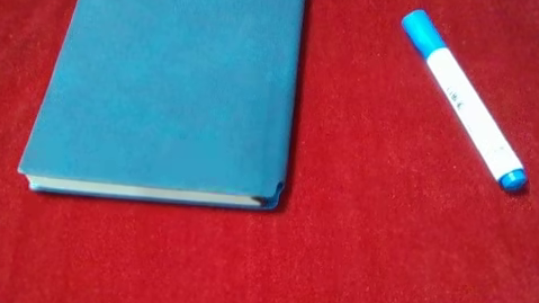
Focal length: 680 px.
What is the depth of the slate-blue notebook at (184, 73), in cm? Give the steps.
Physical span: about 15.1 cm
Edge pixels: (56, 61), (295, 84)
Span in the image = sqrt((295 - 56)^2 + (84 - 61)^2) = 240 px
Distance from the camera = focal length * physical span / span in the image = 680 * 15.1 / 240 = 42.8 cm
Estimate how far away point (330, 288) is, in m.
0.368
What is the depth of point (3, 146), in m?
0.418
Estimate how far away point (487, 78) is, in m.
0.444
